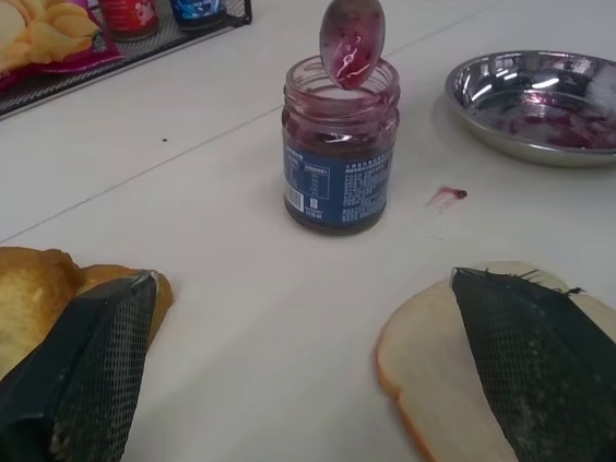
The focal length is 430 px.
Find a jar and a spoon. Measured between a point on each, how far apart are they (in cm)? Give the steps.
Jar: pixel (340, 131), depth ≈ 18.8 cm
Spoon: pixel (352, 31), depth ≈ 17.7 cm
Offset across the image ≈ 3.9 cm
Depth offset = 18.8 - 17.7 = 1.1 cm
Total distance = √(offset across the image² + depth offset²) = √(3.9² + 1.1²) = 4.1 cm
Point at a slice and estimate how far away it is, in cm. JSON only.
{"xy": [427, 371], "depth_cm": 16.3}
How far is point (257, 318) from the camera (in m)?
0.200
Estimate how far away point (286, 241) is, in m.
0.234
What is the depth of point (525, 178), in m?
0.258
